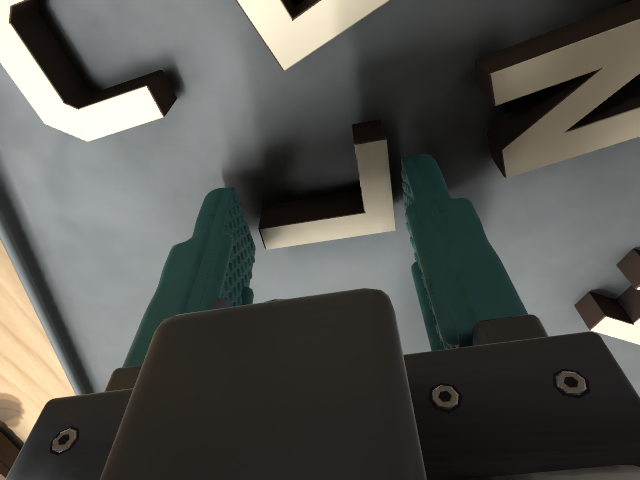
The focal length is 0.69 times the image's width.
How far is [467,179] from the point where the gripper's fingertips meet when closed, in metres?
0.054

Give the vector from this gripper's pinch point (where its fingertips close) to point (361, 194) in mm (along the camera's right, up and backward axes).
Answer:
(14, 4, -5)

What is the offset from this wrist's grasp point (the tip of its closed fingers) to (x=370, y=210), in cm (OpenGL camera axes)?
(1.6, -0.2, 0.4)

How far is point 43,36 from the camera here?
129 millimetres

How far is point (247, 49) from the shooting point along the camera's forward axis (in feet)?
0.446

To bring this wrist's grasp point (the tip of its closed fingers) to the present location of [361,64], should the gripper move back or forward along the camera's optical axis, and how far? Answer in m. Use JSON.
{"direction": "back", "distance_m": 0.019}

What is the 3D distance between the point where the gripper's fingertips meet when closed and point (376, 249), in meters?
0.037

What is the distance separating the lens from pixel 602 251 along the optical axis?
184 millimetres

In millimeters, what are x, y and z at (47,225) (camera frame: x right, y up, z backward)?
(-107, 6, -176)

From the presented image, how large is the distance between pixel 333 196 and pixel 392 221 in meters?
0.024

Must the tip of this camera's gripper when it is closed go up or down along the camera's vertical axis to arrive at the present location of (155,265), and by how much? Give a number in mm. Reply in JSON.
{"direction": "down", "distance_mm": 23}

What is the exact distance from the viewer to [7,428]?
0.273m

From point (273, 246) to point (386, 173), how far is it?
0.049 meters

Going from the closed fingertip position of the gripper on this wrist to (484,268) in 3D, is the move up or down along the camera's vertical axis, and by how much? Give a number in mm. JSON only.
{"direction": "down", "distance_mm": 18}

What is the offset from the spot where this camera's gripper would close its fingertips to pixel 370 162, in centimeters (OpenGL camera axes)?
(1.5, 1.3, 1.5)

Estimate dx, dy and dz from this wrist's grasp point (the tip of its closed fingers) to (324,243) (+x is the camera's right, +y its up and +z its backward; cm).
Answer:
(0.1, -1.4, -2.4)

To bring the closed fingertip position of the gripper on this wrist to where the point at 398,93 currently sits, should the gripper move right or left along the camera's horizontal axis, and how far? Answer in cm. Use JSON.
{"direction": "right", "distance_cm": 2.4}

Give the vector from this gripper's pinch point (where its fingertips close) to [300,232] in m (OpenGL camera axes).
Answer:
(-0.008, -0.010, -0.002)

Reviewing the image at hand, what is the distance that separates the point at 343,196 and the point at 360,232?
15 millimetres

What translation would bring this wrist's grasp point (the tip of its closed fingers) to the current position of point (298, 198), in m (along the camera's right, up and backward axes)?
(-0.009, 0.003, -0.011)
